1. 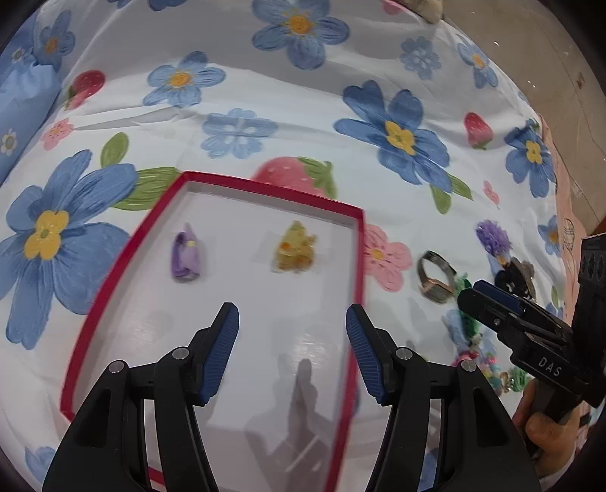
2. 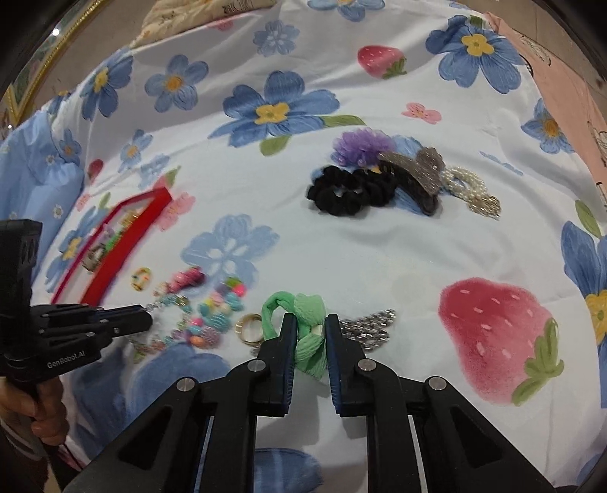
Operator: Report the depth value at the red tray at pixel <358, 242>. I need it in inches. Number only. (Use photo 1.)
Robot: 9.1
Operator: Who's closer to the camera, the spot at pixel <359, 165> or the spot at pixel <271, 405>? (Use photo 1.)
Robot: spot at pixel <271, 405>
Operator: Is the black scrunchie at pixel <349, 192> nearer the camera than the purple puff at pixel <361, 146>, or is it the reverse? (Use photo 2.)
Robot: black scrunchie
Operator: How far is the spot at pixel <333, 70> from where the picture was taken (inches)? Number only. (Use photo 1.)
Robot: 13.2
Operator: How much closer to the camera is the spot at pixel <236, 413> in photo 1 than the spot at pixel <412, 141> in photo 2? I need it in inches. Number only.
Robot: 5.5
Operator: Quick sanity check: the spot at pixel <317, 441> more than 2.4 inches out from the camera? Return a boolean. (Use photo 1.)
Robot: True
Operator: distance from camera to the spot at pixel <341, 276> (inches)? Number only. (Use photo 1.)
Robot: 8.8
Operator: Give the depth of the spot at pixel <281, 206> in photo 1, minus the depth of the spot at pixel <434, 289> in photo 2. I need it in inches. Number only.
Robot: 4.2
